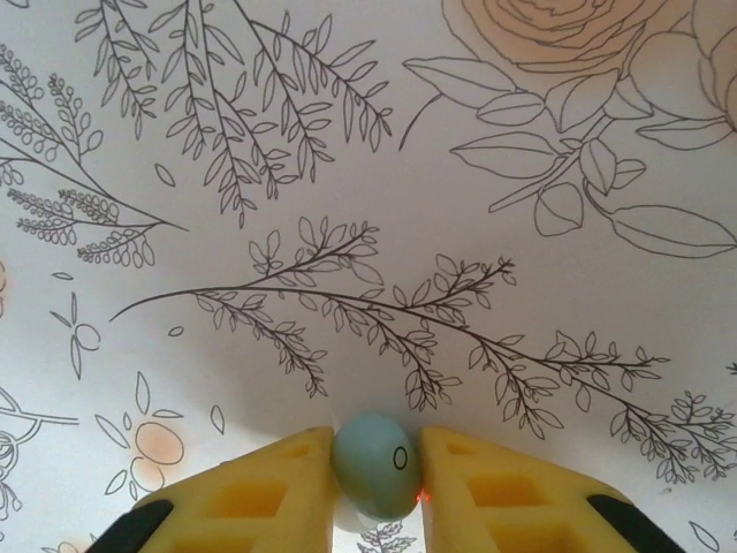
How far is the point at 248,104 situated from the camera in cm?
8.6

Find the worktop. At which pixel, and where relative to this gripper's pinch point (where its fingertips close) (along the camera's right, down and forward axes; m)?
(346, 172), offset (-0.006, -0.055, -0.008)

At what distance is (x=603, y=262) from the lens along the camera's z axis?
8.0 centimetres

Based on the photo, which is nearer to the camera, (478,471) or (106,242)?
(478,471)

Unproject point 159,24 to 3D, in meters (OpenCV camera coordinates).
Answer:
(-0.041, -0.049, 0.086)

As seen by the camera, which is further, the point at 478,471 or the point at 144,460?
the point at 144,460

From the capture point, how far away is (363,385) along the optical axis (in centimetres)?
9.4

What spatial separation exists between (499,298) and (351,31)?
56 millimetres

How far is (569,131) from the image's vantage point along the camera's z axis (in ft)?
0.252

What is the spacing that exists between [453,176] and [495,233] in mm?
13

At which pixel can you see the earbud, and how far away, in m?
[374,467], 0.082 m

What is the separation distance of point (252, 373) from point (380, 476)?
0.116 feet

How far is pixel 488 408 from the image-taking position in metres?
0.090

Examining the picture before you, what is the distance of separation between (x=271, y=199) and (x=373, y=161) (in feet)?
0.072

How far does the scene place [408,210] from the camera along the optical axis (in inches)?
3.33

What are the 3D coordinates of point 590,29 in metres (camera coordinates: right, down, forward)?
(0.036, -0.041, 0.073)

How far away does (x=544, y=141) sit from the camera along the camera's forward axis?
0.078m

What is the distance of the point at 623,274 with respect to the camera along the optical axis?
0.080 metres
